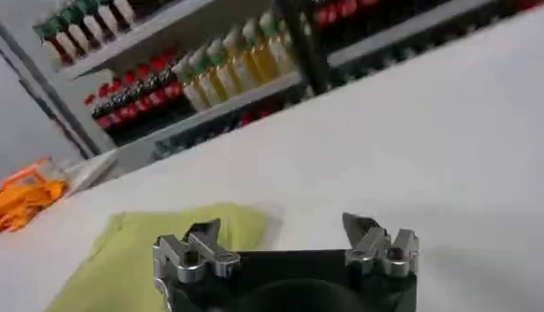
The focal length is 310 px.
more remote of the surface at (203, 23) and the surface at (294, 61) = surface at (203, 23)
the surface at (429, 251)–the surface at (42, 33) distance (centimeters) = 147.8
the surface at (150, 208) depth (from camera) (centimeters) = 51.3
